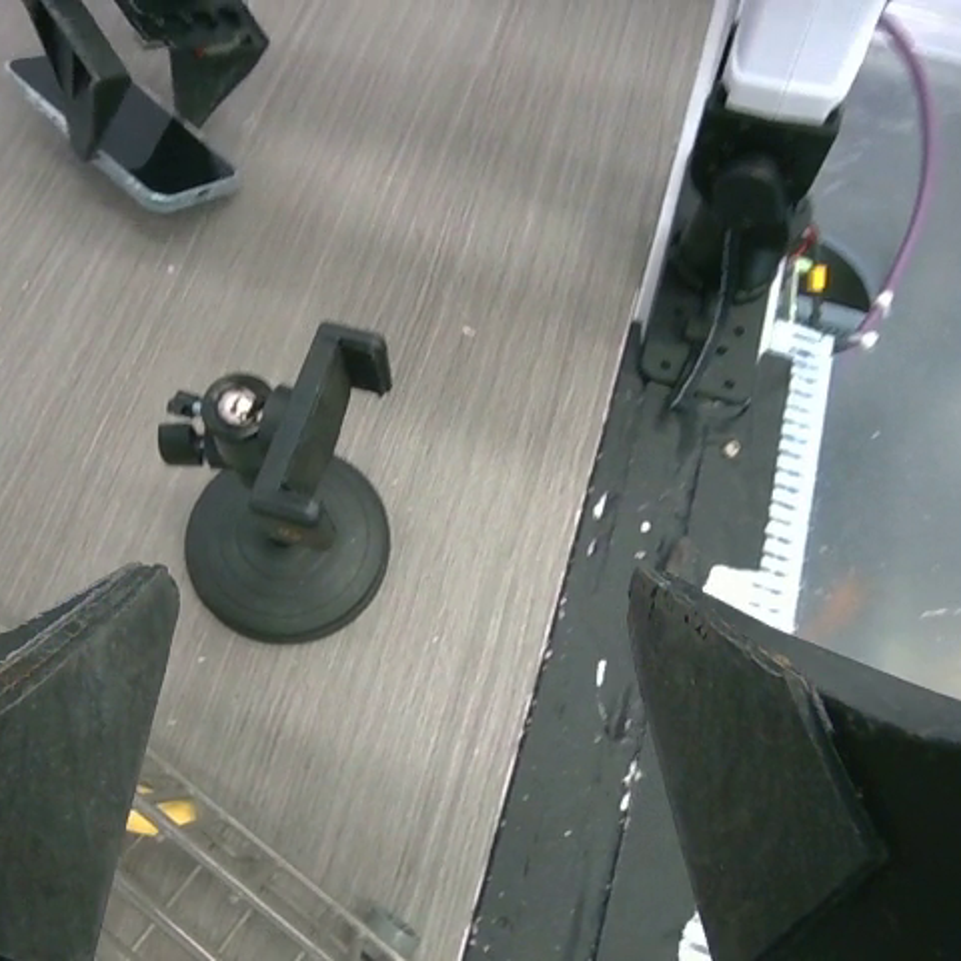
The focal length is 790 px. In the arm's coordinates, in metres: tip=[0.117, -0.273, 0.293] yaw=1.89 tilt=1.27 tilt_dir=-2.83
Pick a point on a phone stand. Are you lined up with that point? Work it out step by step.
Phone stand: pixel (257, 551)
Where the gripper would land, going straight down: (393, 727)
Error right in the picture ≈ -0.072 m
Error up in the picture ≈ 0.088 m
Picture right, in the arm's axes = (cos(yaw), sin(yaw)) = (cos(1.89), sin(1.89)) = (-0.314, 0.949)
Picture up, in the arm's axes = (-sin(yaw), cos(yaw)) = (-0.949, -0.314)
Move = error right · picture right + error up · picture up = -0.072 · (-0.314, 0.949) + 0.088 · (-0.949, -0.314) = (-0.061, -0.096) m
Target = tip + move = (0.117, -0.273) + (-0.061, -0.096) = (0.056, -0.369) m
Distance to move = √((-0.061)² + (-0.096)²) = 0.114 m
Lined up (within 0.02 m)? 0.114 ≥ 0.02, so no
